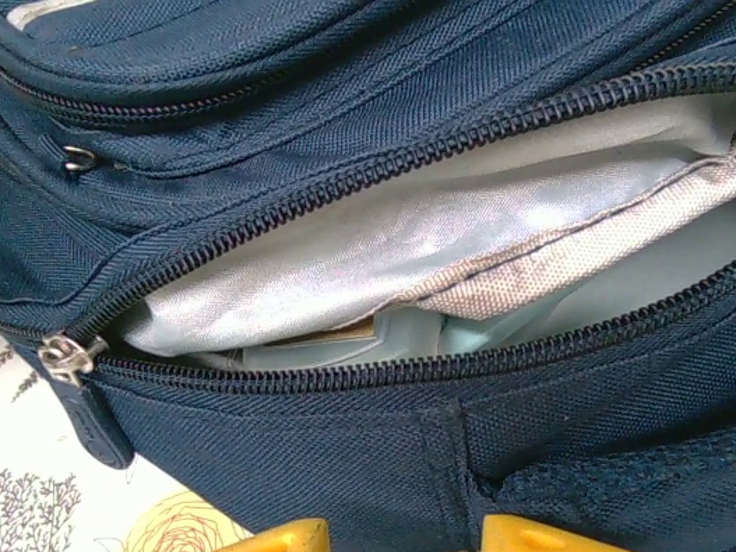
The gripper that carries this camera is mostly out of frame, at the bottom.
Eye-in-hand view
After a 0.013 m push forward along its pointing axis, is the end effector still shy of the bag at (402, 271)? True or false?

true

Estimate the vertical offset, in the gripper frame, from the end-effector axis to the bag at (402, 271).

up 0.040 m

